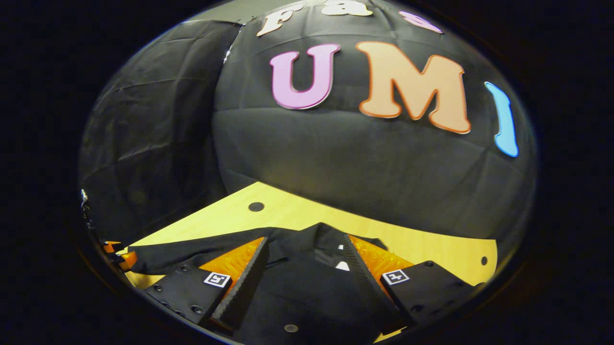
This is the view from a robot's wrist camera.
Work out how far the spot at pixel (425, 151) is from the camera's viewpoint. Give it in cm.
33 centimetres.
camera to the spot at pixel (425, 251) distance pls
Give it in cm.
29 centimetres.
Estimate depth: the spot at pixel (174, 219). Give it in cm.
72 centimetres.
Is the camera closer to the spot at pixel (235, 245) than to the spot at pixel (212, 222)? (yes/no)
Yes.
